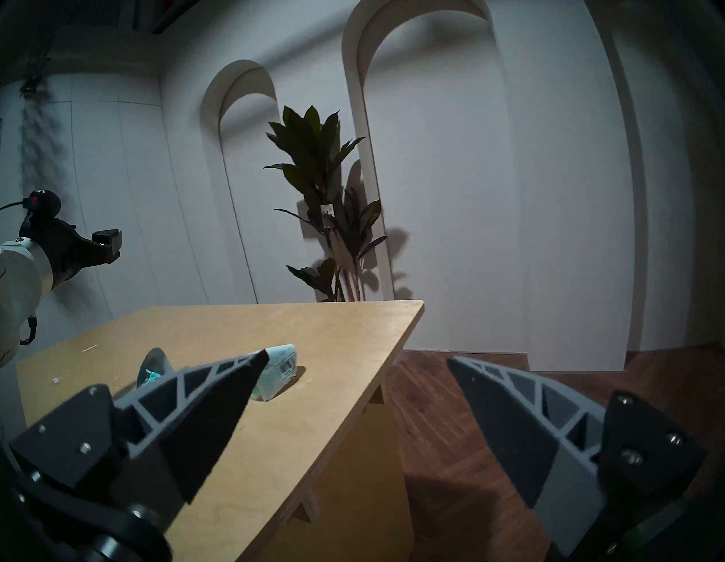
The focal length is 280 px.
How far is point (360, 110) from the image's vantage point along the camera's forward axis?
1.540 m

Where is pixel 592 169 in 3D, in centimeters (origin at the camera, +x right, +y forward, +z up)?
(101.8, 107.0, 48.9)

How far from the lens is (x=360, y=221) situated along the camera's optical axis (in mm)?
1556

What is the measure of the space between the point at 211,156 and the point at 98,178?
2.797 feet

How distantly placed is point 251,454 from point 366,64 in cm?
194.6

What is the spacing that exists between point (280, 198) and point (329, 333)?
177.1cm

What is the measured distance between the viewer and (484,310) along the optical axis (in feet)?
5.349

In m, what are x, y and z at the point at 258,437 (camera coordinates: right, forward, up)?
(-0.105, 0.264, -0.158)

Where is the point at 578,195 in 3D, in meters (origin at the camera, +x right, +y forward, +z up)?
(0.969, 1.127, 0.382)

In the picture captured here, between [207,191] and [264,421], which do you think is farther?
[207,191]

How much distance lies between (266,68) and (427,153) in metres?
1.168

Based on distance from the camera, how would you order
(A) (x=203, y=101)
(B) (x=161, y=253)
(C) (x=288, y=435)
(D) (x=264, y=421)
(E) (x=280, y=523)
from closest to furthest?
(E) (x=280, y=523), (C) (x=288, y=435), (D) (x=264, y=421), (A) (x=203, y=101), (B) (x=161, y=253)

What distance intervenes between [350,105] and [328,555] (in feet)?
5.769

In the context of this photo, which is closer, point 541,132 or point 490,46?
point 541,132

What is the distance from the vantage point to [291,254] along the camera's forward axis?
6.931 feet

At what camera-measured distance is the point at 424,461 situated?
100.7 centimetres

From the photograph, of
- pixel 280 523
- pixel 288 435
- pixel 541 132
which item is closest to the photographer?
pixel 280 523

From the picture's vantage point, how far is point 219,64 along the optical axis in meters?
1.723

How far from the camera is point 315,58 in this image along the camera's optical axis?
1.440m

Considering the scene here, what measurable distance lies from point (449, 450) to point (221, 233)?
2124 millimetres

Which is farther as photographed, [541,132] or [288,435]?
[541,132]

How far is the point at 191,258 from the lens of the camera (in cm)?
232.1

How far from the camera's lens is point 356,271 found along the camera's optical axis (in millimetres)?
1659
